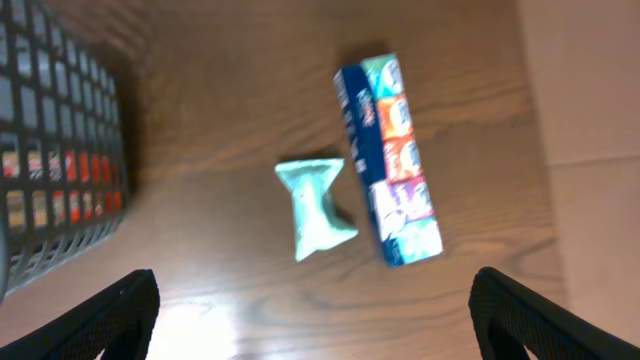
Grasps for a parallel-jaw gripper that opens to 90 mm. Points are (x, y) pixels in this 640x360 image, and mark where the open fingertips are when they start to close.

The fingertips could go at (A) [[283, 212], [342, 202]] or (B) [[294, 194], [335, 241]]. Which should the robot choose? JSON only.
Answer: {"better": "A", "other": "too_narrow"}

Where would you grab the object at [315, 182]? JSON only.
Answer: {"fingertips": [[287, 214], [337, 202]]}

